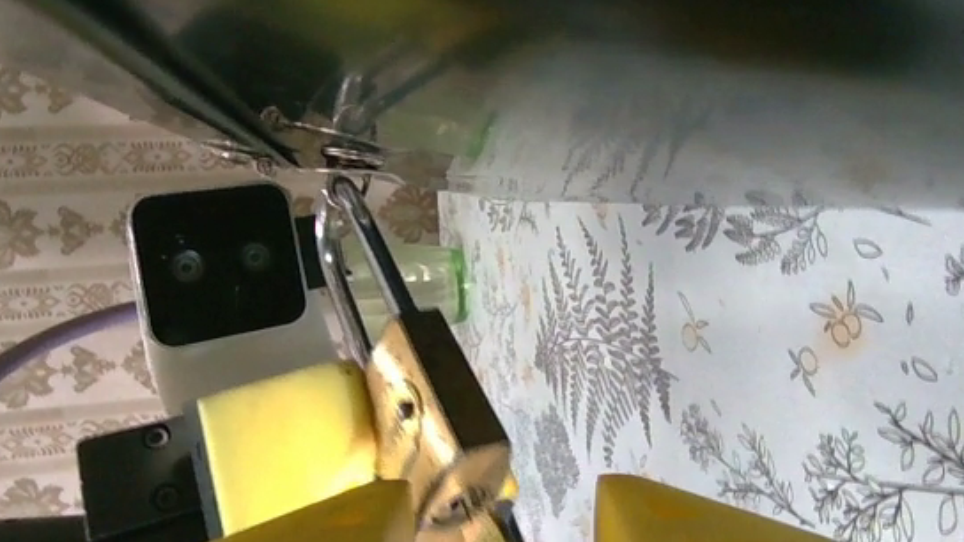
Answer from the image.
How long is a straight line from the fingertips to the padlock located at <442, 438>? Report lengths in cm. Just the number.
1.4
